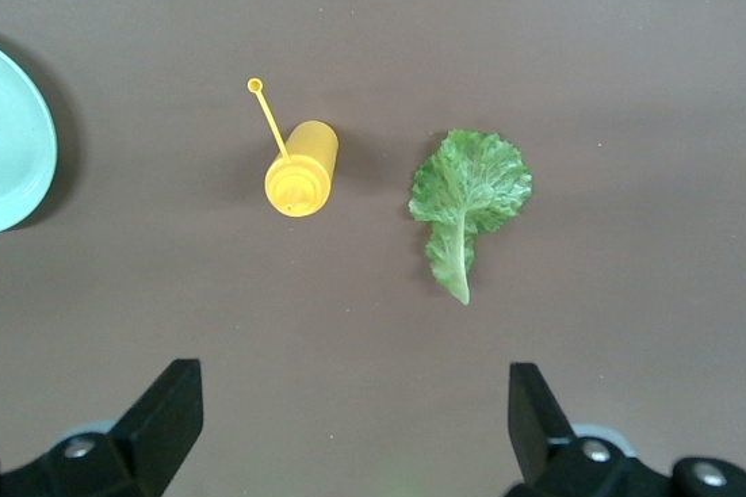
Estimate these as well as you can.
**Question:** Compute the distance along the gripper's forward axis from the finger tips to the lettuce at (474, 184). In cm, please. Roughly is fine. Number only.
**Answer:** 35

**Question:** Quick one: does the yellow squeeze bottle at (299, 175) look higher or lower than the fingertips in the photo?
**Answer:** higher

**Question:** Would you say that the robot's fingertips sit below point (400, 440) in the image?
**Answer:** no

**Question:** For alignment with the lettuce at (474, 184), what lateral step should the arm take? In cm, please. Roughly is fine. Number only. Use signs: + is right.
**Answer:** +9

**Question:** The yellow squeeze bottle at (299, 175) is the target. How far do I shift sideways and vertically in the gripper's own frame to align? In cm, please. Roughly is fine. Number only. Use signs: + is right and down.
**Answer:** [-5, -4]

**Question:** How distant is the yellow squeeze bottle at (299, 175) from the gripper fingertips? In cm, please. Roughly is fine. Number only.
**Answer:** 22

